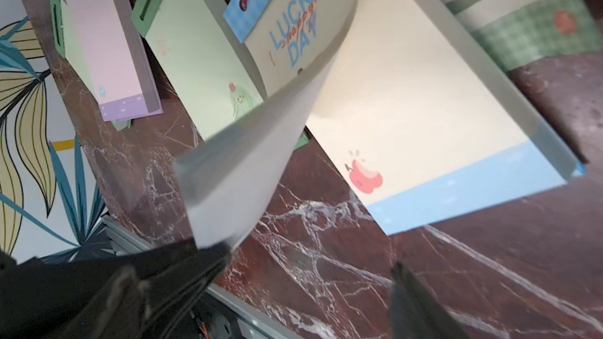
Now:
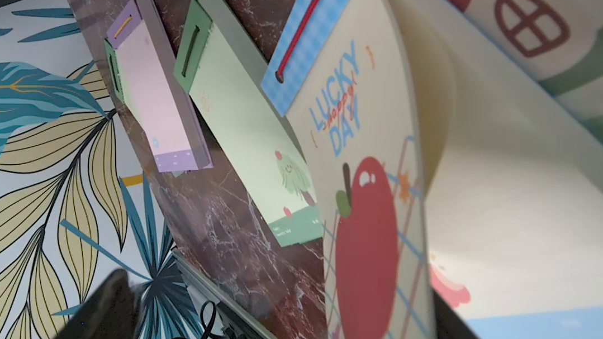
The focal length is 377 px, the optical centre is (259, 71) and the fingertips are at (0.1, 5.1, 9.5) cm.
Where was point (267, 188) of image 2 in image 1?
[217, 121]
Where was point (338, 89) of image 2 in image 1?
[299, 9]
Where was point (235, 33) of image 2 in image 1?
out of view
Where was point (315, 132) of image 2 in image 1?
[274, 51]
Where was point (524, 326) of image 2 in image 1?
[417, 195]
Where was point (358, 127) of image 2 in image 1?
[315, 36]
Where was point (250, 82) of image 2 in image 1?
[211, 18]
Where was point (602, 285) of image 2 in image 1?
[470, 148]
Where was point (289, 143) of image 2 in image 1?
[243, 72]
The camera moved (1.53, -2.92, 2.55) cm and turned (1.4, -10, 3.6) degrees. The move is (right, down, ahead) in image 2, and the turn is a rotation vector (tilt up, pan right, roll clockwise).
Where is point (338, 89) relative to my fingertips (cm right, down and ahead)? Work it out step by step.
Match in image 1: (299, 9)
Lens distortion: small, but non-square pixels can throw off triangulation
Estimated depth ≈ 14.0 cm
Right of the camera = (x - centre x) · depth / focal length = (338 - 259) · 14.0 / 377 = 2.9 cm
Down from the camera = (y - centre y) · depth / focal length = (89 - 71) · 14.0 / 377 = 0.7 cm
From the fingertips = (right, down, depth) - fingertips = (2.9, 0.7, 14.0) - (0.1, 5.1, 9.5) = (2.8, -4.4, 4.5) cm
Is that point where the fingertips would close? no
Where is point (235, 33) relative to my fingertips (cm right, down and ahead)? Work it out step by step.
Match in image 1: out of view, so can't triangulate
Estimated depth ≈ 21.6 cm
Right of the camera ≈ -1.4 cm
Down from the camera ≈ -2.0 cm
From the fingertips = (right, down, depth) - fingertips = (-1.4, -2.0, 21.6) - (0.1, 5.1, 9.5) = (-1.5, -7.1, 12.1) cm
Is that point where the fingertips would close? no
